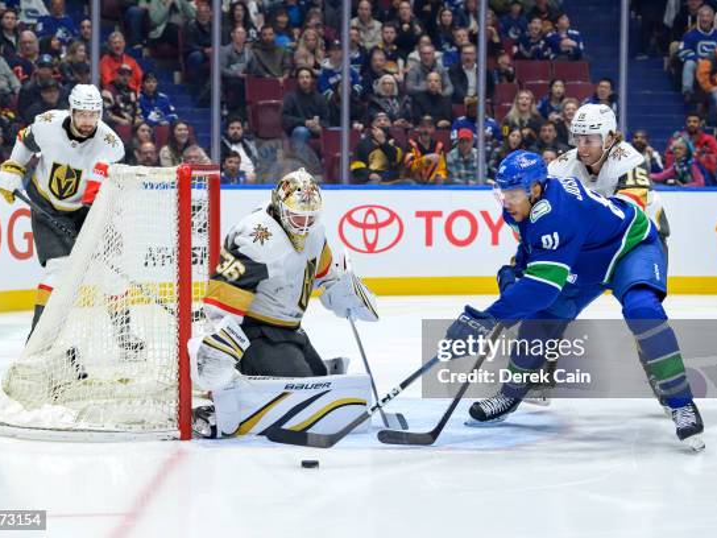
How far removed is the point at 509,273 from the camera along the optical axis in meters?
9.91

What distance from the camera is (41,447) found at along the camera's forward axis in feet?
29.6

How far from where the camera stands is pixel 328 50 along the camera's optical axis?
61.5 feet

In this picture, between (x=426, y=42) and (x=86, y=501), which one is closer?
(x=86, y=501)

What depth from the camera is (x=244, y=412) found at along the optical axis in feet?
30.1

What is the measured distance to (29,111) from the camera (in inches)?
676

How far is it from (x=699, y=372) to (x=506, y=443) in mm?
2833

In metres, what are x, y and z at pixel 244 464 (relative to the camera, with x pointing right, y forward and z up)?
(-0.32, 8.51, -0.56)

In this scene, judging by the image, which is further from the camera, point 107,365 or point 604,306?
point 604,306

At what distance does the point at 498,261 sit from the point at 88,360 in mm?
9492

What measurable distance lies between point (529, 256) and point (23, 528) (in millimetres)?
2776

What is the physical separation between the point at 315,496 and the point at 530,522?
74 centimetres

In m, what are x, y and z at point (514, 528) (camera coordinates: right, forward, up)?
(0.37, 7.14, -0.62)

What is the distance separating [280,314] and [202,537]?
8.20ft

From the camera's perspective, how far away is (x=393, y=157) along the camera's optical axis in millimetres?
18876

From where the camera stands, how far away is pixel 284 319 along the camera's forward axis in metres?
9.43

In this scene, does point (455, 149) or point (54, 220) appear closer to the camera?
point (54, 220)

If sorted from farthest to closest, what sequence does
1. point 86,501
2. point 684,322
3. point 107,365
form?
point 684,322, point 107,365, point 86,501

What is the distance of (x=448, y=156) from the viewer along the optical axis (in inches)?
753

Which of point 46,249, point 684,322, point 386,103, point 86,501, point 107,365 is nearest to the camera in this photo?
point 86,501

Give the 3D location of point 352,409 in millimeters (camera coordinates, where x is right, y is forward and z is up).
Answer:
(-18, 9289, -436)

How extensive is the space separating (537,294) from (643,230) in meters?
0.77

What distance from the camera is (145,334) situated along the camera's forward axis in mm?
9482
